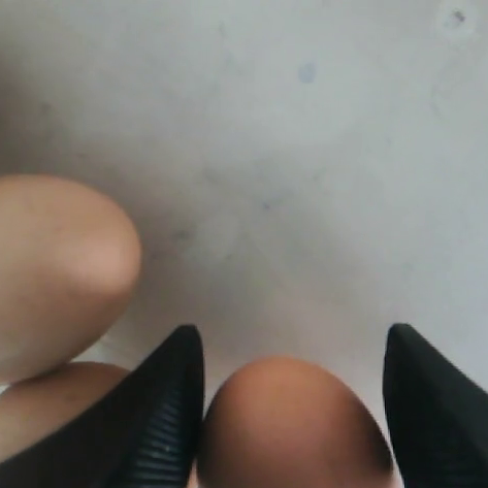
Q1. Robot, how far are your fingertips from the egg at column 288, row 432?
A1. 1.0 inches.

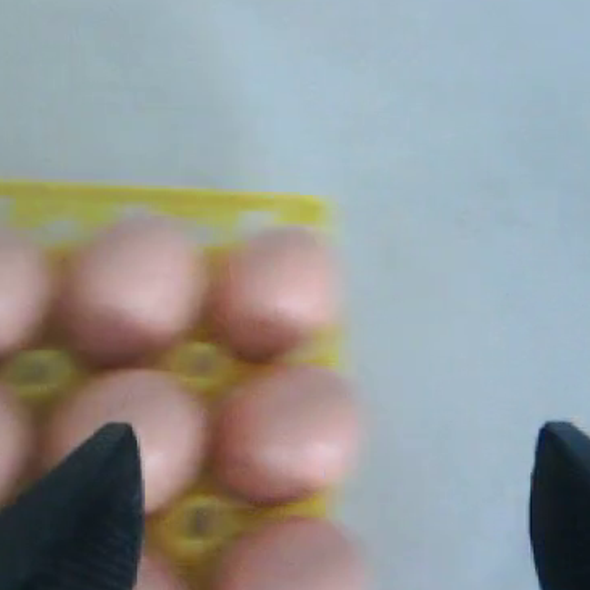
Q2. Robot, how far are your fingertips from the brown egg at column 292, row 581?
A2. 4.3 inches.

